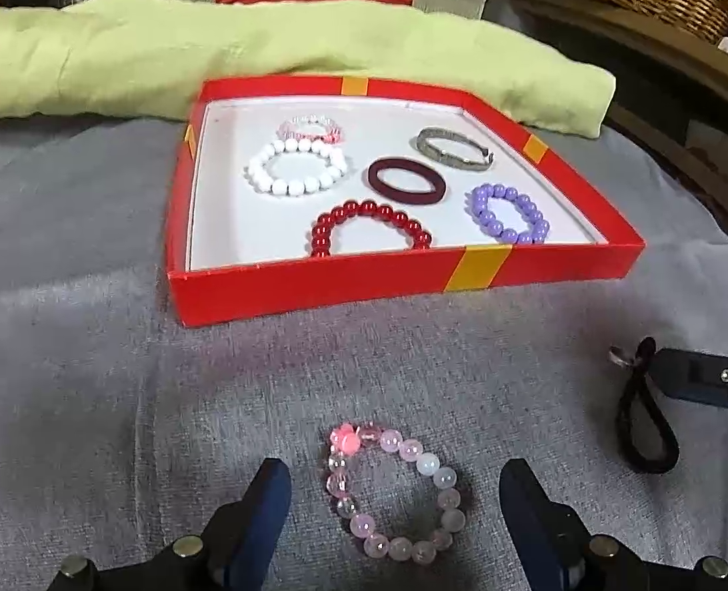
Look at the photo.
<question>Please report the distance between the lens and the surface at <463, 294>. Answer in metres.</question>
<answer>It's 0.196 metres away.</answer>
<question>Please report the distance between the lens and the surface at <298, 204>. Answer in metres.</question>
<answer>It's 0.229 metres away.</answer>
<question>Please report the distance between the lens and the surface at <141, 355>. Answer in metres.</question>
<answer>It's 0.151 metres away.</answer>
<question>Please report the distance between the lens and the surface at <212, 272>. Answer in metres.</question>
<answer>It's 0.149 metres away.</answer>
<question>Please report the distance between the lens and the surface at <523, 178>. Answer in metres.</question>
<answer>It's 0.302 metres away.</answer>
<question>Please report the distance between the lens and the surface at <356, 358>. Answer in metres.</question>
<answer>It's 0.161 metres away.</answer>
